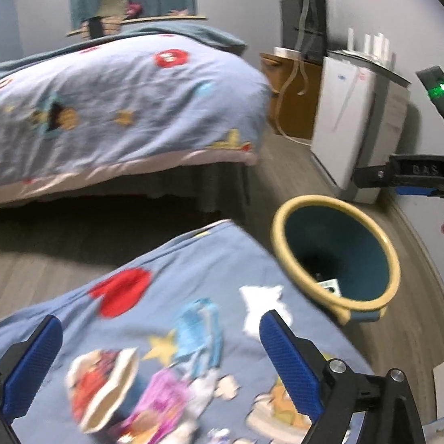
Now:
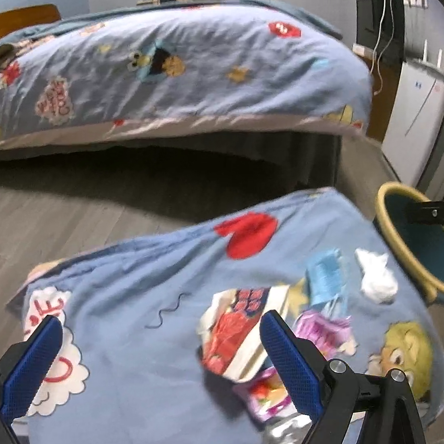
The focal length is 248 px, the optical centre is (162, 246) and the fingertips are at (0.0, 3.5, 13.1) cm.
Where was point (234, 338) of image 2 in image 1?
[89, 395]
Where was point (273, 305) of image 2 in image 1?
[119, 368]
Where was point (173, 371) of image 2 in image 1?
[62, 417]
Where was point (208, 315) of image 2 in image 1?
[69, 377]
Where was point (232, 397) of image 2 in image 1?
[107, 438]
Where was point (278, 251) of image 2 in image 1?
[151, 303]
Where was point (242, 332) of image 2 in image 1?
[95, 390]
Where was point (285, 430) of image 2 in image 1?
out of view
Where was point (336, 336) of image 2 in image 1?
[181, 394]
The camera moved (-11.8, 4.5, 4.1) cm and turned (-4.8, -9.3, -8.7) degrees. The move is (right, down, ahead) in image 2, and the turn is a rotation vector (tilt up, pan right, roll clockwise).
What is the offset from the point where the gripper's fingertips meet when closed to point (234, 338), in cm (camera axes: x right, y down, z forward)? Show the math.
In image 1: (89, 395)
Lens distortion: too large to triangulate
Estimated depth ≈ 19.1 cm
Right of the camera ≈ 6.1 cm
Down from the camera ≈ 7.7 cm
From the fingertips = (right, down, depth) - fingertips = (6.1, 7.7, 19.1) - (0.0, 3.5, 13.1) = (6.1, 4.2, 6.0) cm
Would the fingertips close on that exact spot? no
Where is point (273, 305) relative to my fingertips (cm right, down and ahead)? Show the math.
In image 1: (119, 368)
Lens distortion: too large to triangulate
Estimated depth ≈ 19.9 cm
Right of the camera ≈ 9.8 cm
Down from the camera ≈ 5.1 cm
From the fingertips = (right, down, depth) - fingertips = (9.8, 5.1, 19.9) - (0.0, 3.5, 13.1) = (9.8, 1.6, 6.8) cm
Would the fingertips close on that exact spot? no
